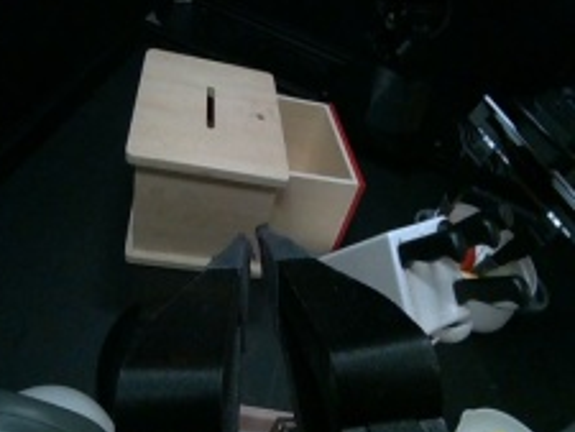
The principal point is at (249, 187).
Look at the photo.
<question>xyz of the box lid relative to the camera, in mm, axes x right, y up, z forward.</question>
<answer>(-51, 50, 366)</answer>
